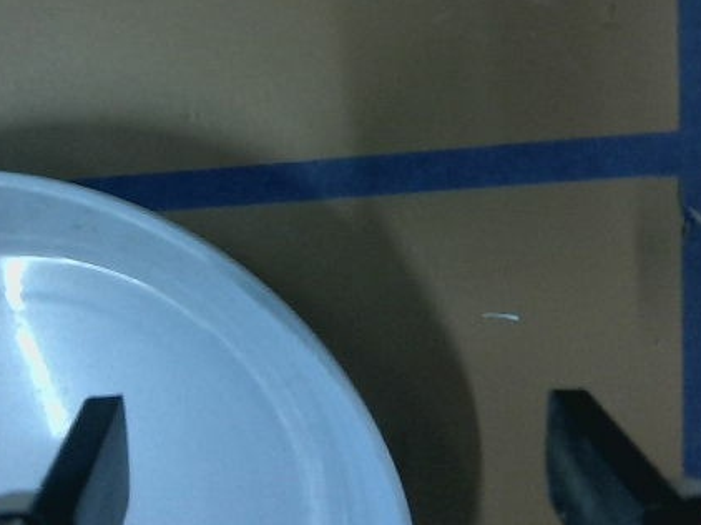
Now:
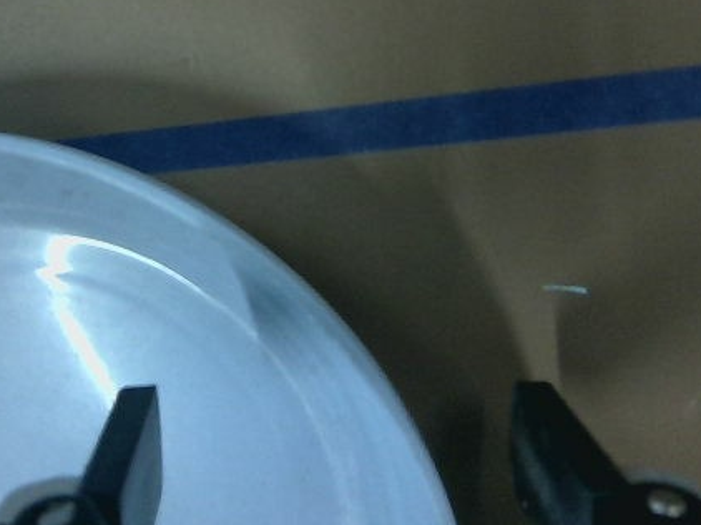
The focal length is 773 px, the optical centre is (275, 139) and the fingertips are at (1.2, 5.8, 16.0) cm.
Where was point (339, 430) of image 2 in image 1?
[309, 437]
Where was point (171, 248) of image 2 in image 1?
[168, 276]
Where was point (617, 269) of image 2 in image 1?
[543, 300]
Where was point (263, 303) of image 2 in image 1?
[247, 324]
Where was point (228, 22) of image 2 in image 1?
[227, 85]
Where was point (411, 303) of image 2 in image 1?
[372, 326]
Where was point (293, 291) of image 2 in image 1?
[277, 315]
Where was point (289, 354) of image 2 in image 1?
[267, 370]
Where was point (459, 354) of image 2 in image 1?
[411, 371]
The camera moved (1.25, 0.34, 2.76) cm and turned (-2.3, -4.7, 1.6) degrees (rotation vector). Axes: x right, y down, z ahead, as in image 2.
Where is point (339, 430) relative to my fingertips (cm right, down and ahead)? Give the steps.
Match in image 1: (309, 437)
Lens distortion: small
Without the rotation = (309, 437) rotated by (2.3, 4.7, -1.6) degrees = (380, 402)
Disparity in x = 380 - 339 = 41 px
Pixels from centre = 380 - 275 = 105 px
Depth = (focal length * move right - pixels from centre * move ahead) / disparity = (773 * 1.25 - 105 * 2.76) / 41 = (966.25 - 289.8) / 41 = 676.45 / 41 = 16.5 cm
Right of the camera = (x - centre x) * depth / focal length = (339 - 275) * 16.5 / 773 = 1.4 cm
Down from the camera = (y - centre y) * depth / focal length = (430 - 139) * 16.5 / 773 = 6.2 cm
From the fingertips = (right, down, depth) - fingertips = (1.4, 6.2, 16.5) - (1.2, 5.8, 16.0) = (0.2, 0.4, 0.5) cm
Between the fingers? yes
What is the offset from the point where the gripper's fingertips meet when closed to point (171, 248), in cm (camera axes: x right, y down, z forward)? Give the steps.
Match in image 1: (168, 276)
Lens distortion: small
Without the rotation = (168, 276) rotated by (2.3, 4.7, -1.6) degrees = (236, 245)
Disparity in x = 236 - 171 = 65 px
Pixels from centre = 236 - 275 = -39 px
Depth = (focal length * move right - pixels from centre * move ahead) / disparity = (773 * 1.25 - (-39) * 2.76) / 65 = (966.25 - (-107.64)) / 65 = 1073.89 / 65 = 16.5 cm
Right of the camera = (x - centre x) * depth / focal length = (171 - 275) * 16.5 / 773 = -2.2 cm
Down from the camera = (y - centre y) * depth / focal length = (248 - 139) * 16.5 / 773 = 2.3 cm
From the fingertips = (right, down, depth) - fingertips = (-2.2, 2.3, 16.5) - (1.2, 5.8, 16.0) = (-3.4, -3.5, 0.5) cm
Between the fingers? no
